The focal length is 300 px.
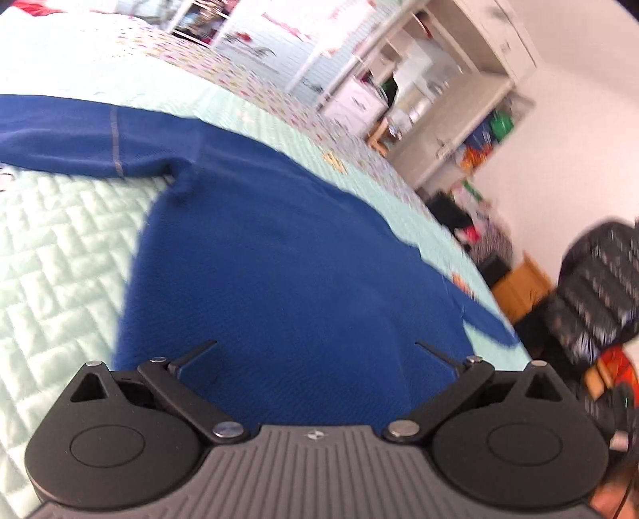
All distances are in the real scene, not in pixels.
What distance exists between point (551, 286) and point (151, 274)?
1.521m

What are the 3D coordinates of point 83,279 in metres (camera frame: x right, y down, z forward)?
(-0.121, 0.004, 0.121)

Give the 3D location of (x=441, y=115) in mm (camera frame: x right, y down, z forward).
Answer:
(1315, -1610, 2578)

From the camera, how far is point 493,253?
1.292 meters

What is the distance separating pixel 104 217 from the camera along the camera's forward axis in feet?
0.510

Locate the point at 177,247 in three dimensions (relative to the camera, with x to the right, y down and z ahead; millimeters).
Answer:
(-89, -15, 179)

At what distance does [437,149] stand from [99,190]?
2807mm

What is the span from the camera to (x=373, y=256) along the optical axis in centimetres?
36.2

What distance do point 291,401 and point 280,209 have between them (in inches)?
7.69

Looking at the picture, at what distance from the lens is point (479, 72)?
2262 millimetres

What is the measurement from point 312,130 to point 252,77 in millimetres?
459

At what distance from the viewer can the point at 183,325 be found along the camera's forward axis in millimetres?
144

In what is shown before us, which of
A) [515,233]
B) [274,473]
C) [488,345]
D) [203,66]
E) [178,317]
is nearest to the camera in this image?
[274,473]

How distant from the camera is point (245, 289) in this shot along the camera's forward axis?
0.623ft

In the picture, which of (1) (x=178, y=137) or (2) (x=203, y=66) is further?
(2) (x=203, y=66)

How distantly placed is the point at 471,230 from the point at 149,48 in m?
2.010

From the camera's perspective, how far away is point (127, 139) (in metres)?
0.202

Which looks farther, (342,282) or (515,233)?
(515,233)

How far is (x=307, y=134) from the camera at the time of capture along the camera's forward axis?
759mm

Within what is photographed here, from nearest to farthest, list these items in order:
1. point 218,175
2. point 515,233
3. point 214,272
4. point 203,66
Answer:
point 214,272 < point 218,175 < point 203,66 < point 515,233

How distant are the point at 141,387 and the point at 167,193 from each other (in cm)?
16.8

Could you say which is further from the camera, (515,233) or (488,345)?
(515,233)

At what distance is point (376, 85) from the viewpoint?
2.083m
